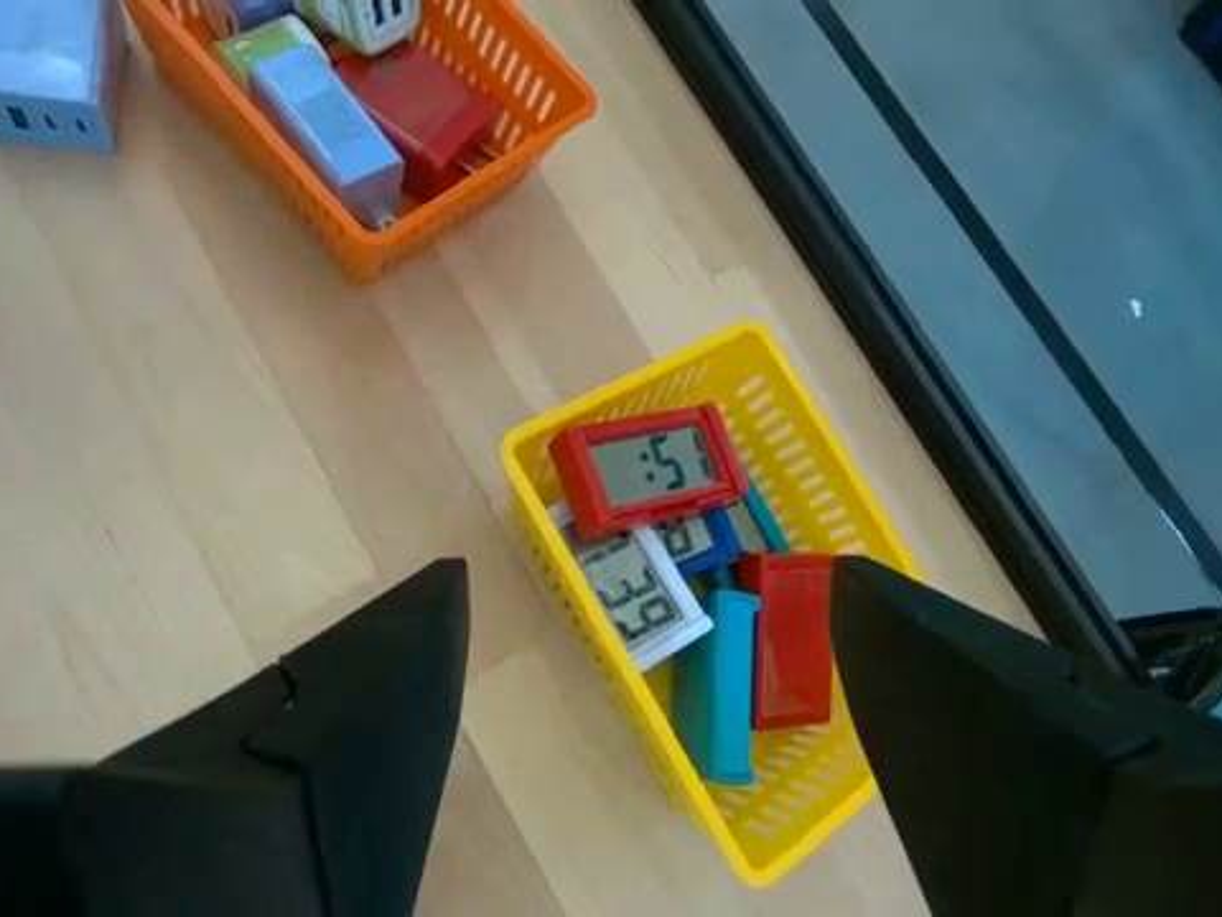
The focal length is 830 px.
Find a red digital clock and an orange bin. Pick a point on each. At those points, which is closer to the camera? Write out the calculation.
Red digital clock: pixel (650, 469), depth ≈ 27.5 cm
Orange bin: pixel (479, 36), depth ≈ 32.5 cm
Comparison: 27.5 < 32.5
Answer: red digital clock
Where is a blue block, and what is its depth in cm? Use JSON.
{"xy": [39, 49], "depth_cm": 27.9}
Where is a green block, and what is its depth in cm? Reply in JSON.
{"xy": [266, 39], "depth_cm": 29.6}
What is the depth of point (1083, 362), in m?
1.68
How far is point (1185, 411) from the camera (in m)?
1.73
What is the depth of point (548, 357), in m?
0.33
